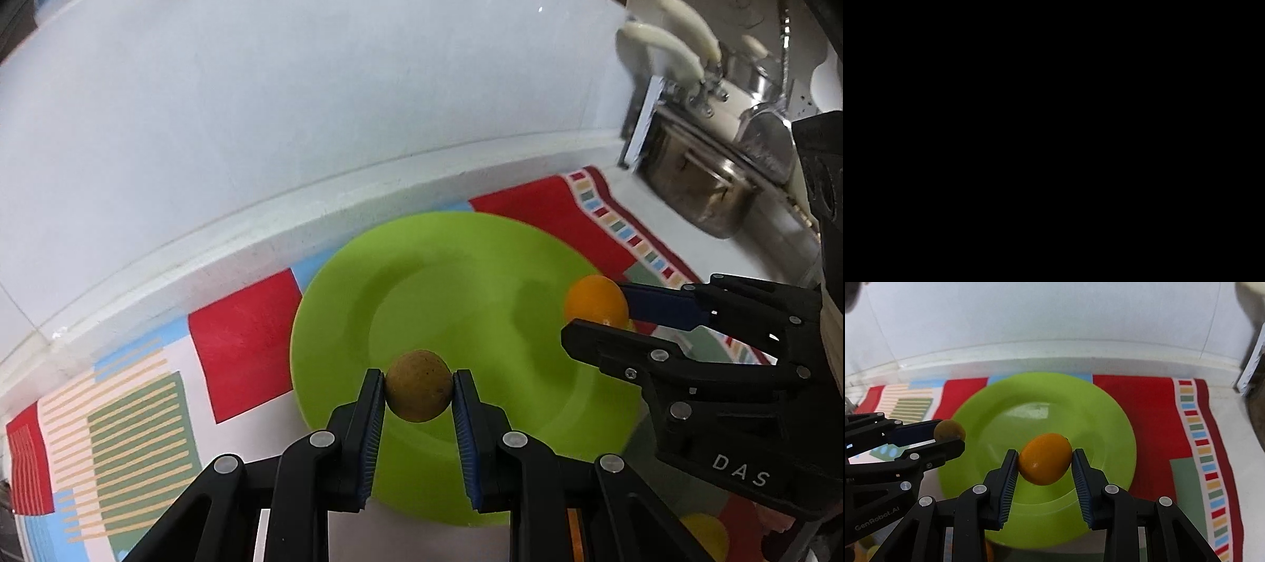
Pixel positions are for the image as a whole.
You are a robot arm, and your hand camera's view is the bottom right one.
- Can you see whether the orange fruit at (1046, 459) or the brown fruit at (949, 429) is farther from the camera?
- The brown fruit.
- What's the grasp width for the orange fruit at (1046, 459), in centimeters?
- 3.6 cm.
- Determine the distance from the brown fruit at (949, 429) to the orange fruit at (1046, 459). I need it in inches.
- 3.6 in.
